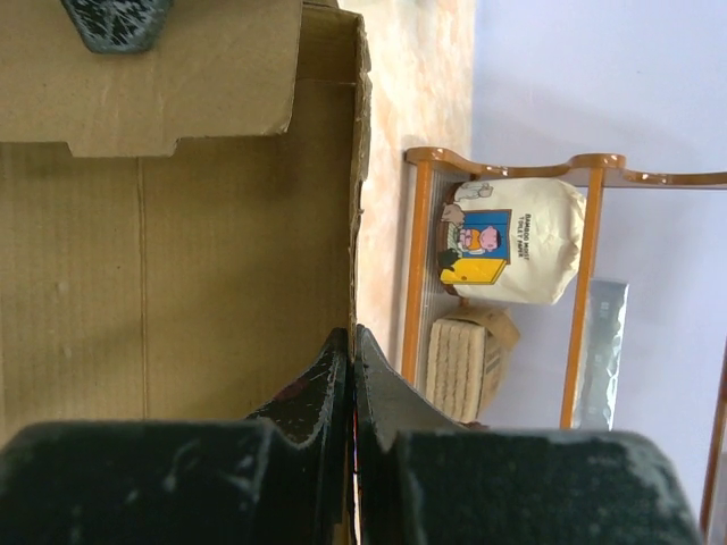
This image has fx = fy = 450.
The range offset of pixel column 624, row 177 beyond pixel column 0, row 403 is 255 mm.
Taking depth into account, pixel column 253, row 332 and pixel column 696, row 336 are 566 mm apart.
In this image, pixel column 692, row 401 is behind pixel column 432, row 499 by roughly 514 mm.
